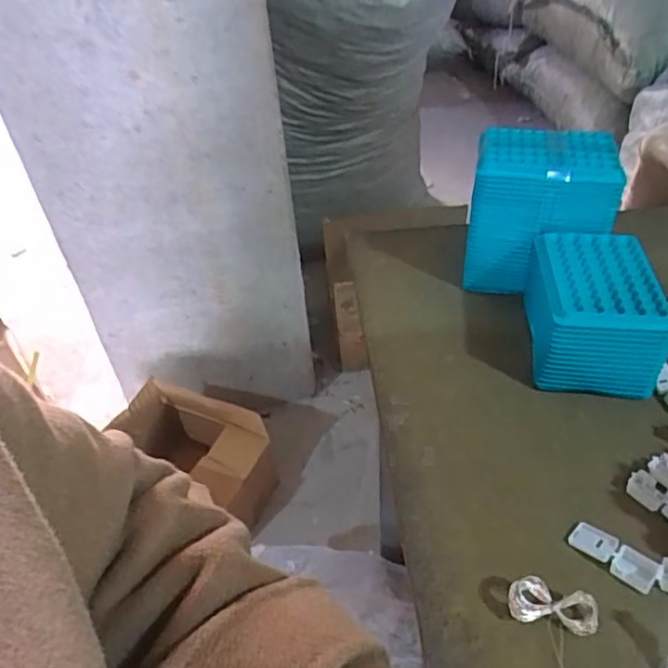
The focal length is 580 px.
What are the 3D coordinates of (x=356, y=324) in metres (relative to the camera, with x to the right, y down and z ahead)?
(0.051, -0.021, 1.321)

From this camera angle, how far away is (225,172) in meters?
0.969

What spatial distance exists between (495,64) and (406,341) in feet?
7.327

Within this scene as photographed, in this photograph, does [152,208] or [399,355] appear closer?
[399,355]

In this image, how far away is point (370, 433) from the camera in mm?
1293

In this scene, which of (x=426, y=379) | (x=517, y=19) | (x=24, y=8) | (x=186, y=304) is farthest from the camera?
(x=517, y=19)

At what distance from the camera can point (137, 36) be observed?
783mm

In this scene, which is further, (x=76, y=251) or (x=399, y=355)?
(x=76, y=251)

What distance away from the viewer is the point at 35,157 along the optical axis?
0.929m

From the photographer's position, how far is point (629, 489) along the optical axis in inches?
16.30

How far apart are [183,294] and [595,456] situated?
2.856ft

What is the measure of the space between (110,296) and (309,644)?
1.019 meters

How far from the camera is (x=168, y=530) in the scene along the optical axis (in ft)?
0.885

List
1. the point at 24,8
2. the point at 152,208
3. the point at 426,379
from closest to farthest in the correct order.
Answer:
the point at 426,379 < the point at 24,8 < the point at 152,208

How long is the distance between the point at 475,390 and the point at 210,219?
2.192ft

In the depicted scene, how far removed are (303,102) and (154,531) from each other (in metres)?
1.126

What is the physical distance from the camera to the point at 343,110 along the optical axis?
50.97 inches

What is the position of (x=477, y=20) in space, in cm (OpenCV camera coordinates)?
(59.5, -130.0, 240.8)

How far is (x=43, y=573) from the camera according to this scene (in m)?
0.156

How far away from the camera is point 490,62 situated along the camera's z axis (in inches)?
93.92

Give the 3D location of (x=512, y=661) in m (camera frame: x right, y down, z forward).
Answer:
(0.106, 0.194, 0.338)

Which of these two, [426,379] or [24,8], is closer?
[426,379]

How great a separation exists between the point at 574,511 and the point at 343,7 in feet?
2.936
